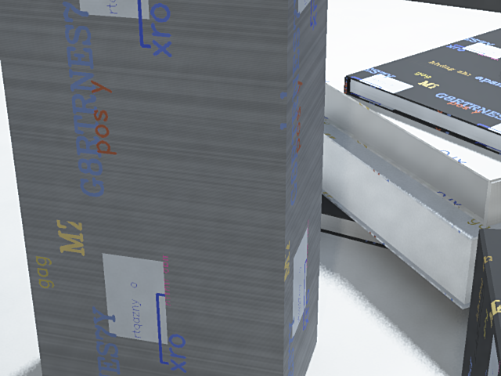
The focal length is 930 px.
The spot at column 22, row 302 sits 0.413 m from the camera.
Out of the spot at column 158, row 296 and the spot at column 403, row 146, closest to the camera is the spot at column 158, row 296.
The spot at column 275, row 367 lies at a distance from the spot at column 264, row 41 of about 0.116 m.
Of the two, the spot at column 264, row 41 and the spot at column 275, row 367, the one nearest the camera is the spot at column 264, row 41.
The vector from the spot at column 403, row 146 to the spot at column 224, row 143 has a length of 0.160 m.
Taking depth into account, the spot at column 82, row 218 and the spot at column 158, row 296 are 0.037 m apart.
